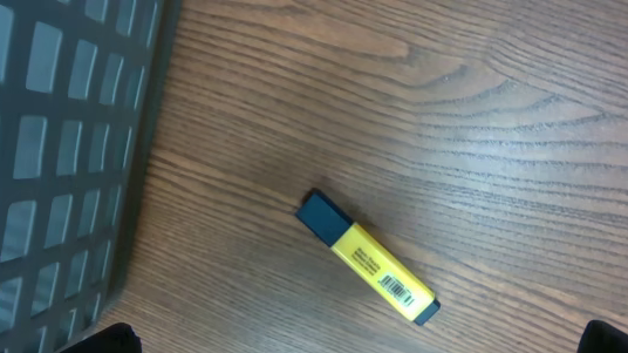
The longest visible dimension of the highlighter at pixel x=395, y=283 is 4.5 in.
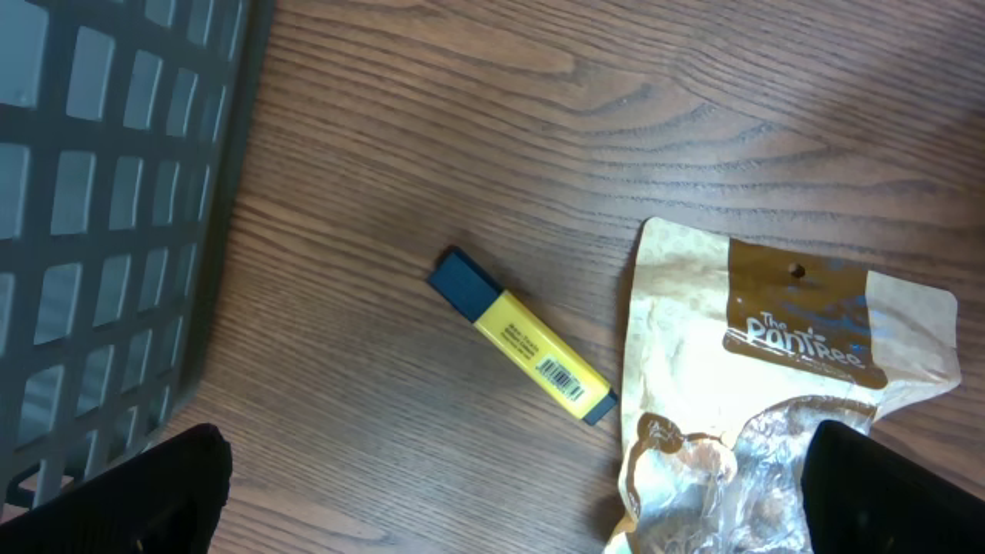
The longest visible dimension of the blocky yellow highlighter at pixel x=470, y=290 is 4.5 in.
